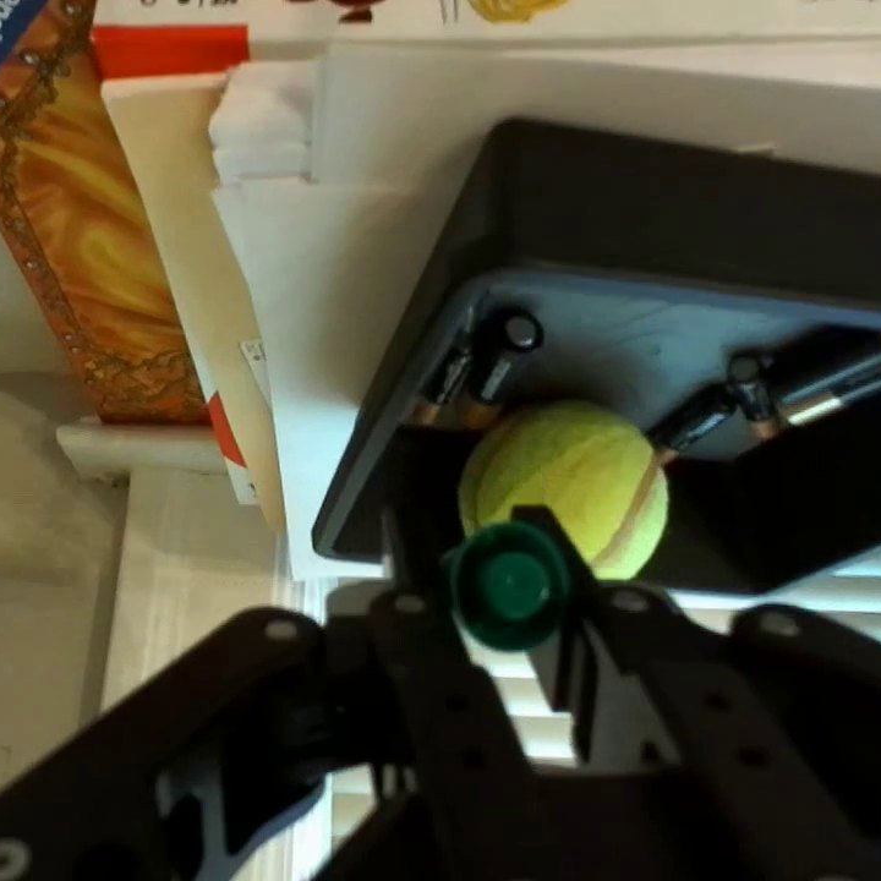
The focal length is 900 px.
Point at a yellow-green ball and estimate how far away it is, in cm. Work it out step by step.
Position in the image: (578, 477)
Edges: (472, 451), (667, 513)
Size in the image = √((667 - 472)² + (513 - 451)²) = 205 px
True size ≈ 6.0 cm
Depth = focal length · true size / size in the image = 900 · 6.0 / 205 = 26.3 cm
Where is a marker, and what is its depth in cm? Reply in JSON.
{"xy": [512, 587], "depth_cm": 14.3}
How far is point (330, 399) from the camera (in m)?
0.299
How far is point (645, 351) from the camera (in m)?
0.260
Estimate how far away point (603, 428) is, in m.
0.266
